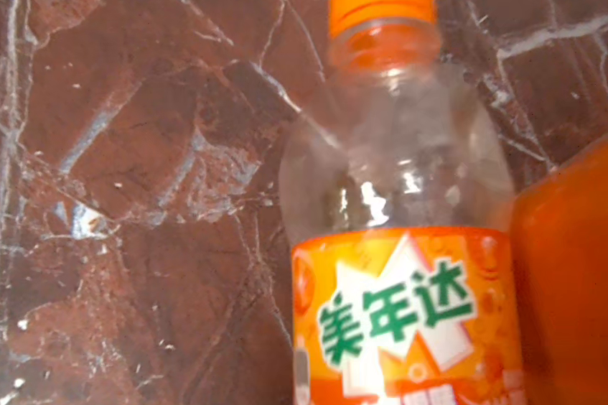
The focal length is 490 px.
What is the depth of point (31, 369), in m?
0.142
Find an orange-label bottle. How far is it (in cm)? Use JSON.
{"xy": [408, 334], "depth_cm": 10.0}
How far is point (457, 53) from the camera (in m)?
0.179
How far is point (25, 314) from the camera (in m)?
0.144
